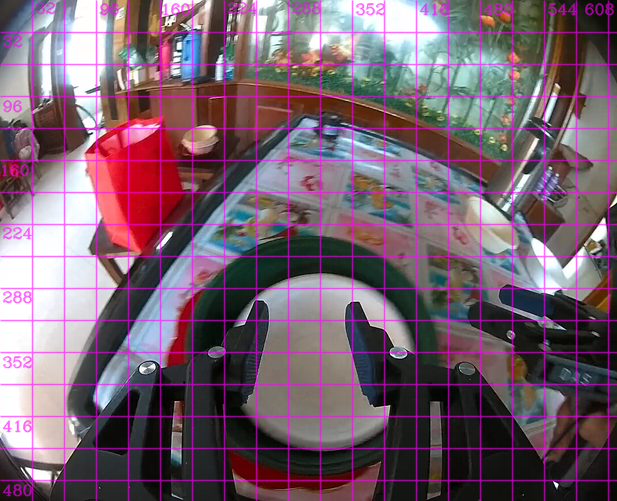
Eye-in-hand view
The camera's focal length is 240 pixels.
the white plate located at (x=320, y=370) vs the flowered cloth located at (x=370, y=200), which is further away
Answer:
the flowered cloth
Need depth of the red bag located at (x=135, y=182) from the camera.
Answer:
~42.2 cm
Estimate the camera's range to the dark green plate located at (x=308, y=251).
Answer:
~18.7 cm
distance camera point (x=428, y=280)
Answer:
~28.8 cm
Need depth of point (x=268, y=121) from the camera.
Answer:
~123.3 cm
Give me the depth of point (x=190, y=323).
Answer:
~13.3 cm
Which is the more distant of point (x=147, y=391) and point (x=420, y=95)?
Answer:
point (x=420, y=95)
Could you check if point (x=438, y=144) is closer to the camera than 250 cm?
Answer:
yes
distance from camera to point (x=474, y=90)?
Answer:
~84.4 cm
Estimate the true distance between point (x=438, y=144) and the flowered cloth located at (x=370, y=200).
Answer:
~107.8 cm
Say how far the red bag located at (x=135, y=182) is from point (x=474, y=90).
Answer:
~160.1 cm
